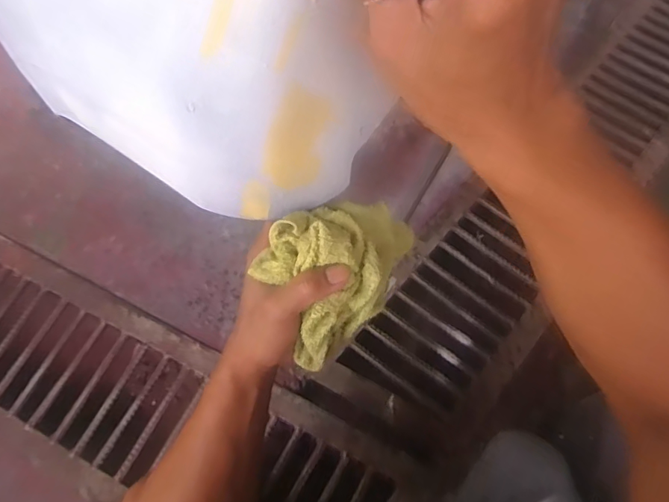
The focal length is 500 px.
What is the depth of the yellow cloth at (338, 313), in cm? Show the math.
Edges: (292, 357), (413, 240)
True size ≈ 13.4 cm
Apparent size = sqrt((413 - 292)^2 + (357 - 240)^2) = 168 px
Depth = focal length * true size / apparent size = 500 * 13.4 / 168 = 39.9 cm
